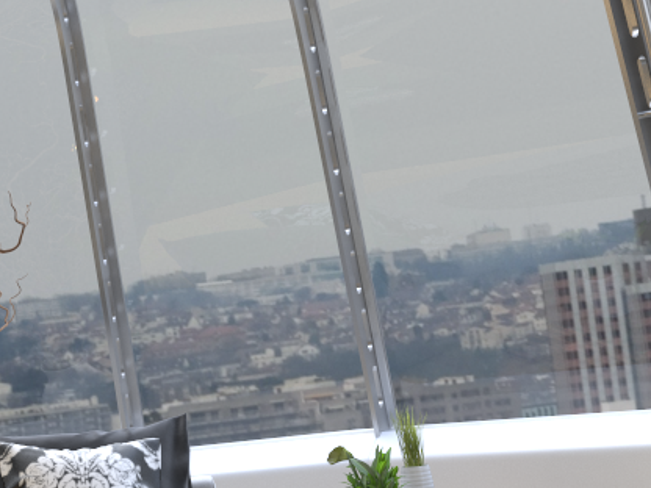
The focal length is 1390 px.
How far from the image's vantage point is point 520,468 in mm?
6152

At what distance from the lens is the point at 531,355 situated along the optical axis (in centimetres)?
660

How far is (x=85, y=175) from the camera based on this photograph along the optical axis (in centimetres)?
653

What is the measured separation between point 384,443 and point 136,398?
4.26 feet

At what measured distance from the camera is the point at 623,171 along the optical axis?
613 centimetres

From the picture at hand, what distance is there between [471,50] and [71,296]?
2.33m

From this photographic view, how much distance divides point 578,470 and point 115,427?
7.92ft

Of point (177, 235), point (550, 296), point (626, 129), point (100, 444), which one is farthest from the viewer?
point (177, 235)

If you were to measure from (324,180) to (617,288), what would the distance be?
4.86 feet

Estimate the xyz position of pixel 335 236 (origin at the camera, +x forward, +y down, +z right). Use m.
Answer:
(6.91, -0.03, 0.05)

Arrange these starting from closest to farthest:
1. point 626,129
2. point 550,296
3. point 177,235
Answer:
point 626,129 < point 550,296 < point 177,235

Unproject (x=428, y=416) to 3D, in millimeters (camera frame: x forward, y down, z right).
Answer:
(6988, 860, 502)

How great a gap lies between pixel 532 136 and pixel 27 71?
7.97 feet

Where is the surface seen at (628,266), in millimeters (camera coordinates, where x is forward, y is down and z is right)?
(6243, 101, 1305)

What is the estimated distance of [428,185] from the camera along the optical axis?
662cm

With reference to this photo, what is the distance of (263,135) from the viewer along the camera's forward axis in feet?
22.3

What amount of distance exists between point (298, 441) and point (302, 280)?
80 cm

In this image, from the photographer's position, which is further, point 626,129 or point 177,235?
point 177,235

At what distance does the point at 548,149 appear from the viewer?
627cm

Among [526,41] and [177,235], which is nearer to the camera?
[526,41]

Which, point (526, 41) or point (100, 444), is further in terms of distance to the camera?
point (526, 41)

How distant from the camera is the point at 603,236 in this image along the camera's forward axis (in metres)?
6.26

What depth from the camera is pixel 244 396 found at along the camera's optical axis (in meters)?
7.09
